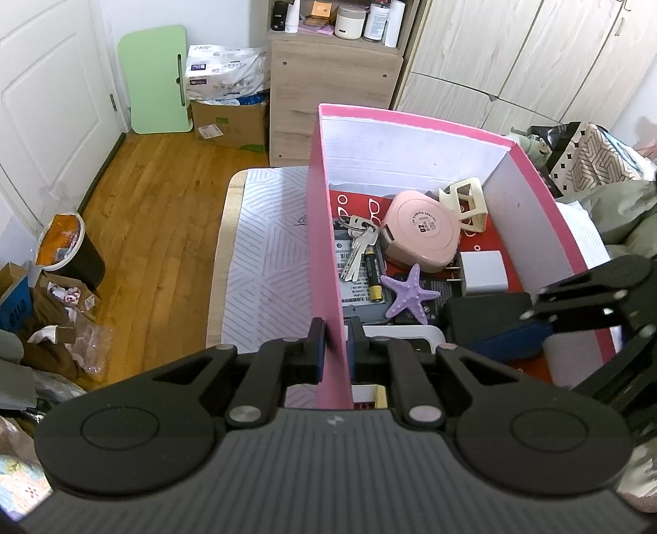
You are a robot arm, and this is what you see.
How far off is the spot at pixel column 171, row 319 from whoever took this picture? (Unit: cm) 88.2 centimetres.
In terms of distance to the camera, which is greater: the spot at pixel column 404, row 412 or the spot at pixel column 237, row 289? The spot at pixel column 237, row 289 is more distant.
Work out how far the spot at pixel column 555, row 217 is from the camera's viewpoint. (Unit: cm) I'd estimate 21.4 centimetres.
